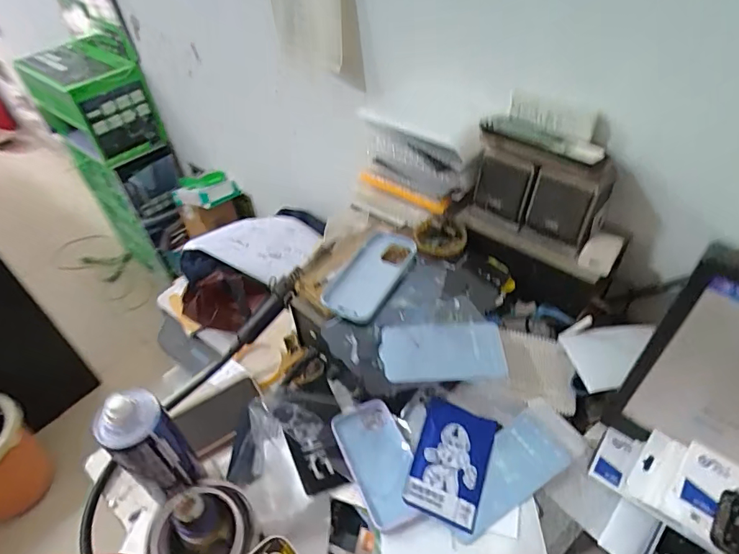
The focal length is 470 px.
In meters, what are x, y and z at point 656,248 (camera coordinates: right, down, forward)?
(0.401, -0.039, 0.655)

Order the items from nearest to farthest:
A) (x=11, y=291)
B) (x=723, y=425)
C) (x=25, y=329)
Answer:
(x=723, y=425) → (x=11, y=291) → (x=25, y=329)

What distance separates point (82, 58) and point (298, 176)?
0.857 m

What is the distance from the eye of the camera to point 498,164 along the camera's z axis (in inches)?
25.33

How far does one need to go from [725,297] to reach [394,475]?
0.367 m

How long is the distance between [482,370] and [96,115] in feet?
4.354

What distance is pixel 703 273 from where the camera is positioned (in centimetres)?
38.2

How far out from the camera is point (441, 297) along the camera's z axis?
59.6 centimetres

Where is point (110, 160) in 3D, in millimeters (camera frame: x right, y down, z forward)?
(-775, -349, 1403)

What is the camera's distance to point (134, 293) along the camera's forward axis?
1869 mm

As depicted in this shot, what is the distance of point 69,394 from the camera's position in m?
1.459

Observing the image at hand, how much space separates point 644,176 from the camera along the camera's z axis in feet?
1.946

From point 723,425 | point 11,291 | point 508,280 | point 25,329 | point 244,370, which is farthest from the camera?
point 25,329

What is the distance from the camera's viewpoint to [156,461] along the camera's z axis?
48.7 centimetres

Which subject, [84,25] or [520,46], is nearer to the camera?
[520,46]

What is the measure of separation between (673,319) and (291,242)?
725 millimetres

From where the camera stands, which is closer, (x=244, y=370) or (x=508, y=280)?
(x=508, y=280)

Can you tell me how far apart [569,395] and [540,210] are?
250 mm

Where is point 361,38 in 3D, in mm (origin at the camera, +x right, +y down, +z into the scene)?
(-10, -298, 586)

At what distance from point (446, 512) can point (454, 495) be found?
1.8cm

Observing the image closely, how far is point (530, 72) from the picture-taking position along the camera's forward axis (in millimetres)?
618

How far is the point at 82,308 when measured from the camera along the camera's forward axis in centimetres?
188.7

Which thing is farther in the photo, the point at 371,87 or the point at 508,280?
the point at 371,87
